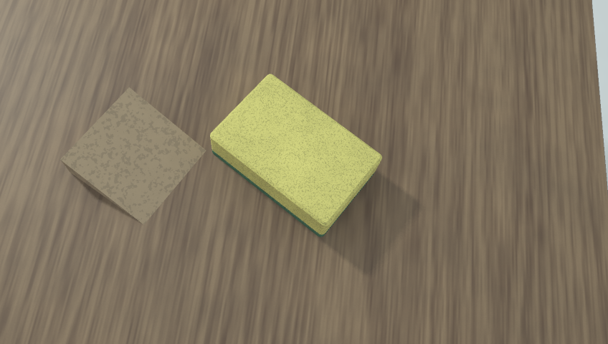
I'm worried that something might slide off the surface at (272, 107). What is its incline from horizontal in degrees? 0 deg
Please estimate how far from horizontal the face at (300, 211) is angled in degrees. 89 deg
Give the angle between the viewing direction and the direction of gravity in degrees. 22 deg
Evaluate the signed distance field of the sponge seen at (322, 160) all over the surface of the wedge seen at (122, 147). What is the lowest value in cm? 0.5 centimeters
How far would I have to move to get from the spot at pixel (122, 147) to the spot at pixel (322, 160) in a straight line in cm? 15.2 centimeters
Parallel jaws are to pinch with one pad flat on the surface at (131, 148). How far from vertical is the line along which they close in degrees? 18 deg
